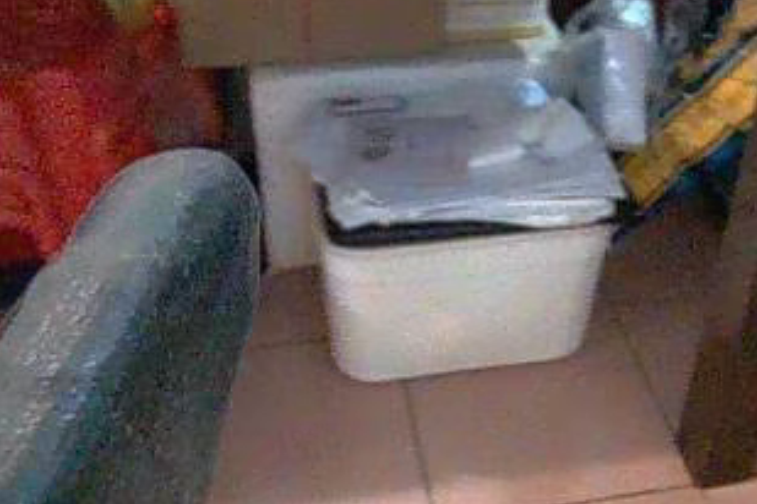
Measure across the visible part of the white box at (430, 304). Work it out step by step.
Real size ~ 29.4 cm
Opposite edges: (326, 308), (593, 298)
Size in the image = sqrt((593 - 326)**2 + (308 - 298)**2) = 267 px
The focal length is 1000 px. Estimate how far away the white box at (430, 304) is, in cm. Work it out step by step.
Distance from the camera = focal length * real size / size in the image = 1000 * 29.4 / 267 = 110.1 cm
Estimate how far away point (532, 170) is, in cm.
104.3
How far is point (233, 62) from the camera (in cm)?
113.6
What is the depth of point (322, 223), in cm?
99.6
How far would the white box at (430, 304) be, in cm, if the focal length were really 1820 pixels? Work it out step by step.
Distance from the camera = focal length * real size / size in the image = 1820 * 29.4 / 267 = 200.4 cm
